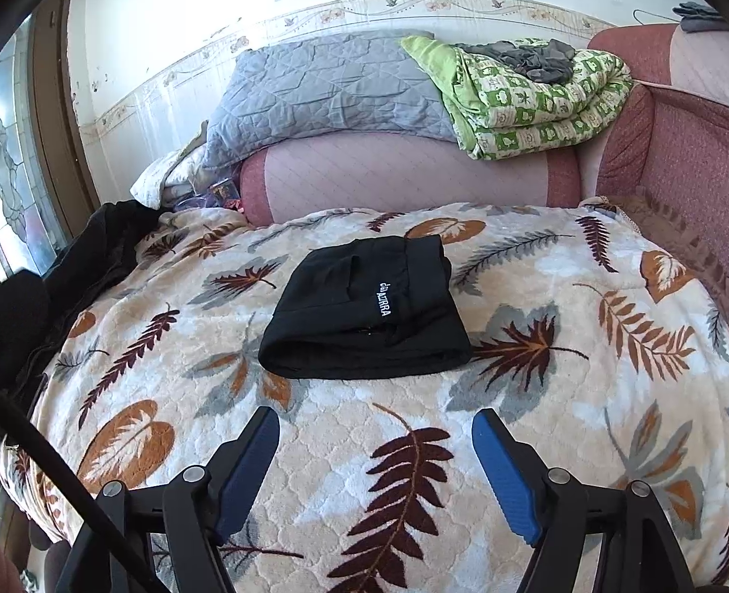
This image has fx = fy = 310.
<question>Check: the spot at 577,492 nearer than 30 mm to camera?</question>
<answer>No.</answer>
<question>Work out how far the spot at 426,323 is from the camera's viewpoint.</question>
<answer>274 mm.</answer>
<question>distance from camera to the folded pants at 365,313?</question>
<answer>269 mm.</answer>
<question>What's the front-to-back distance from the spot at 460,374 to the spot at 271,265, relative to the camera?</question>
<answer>221 mm.</answer>
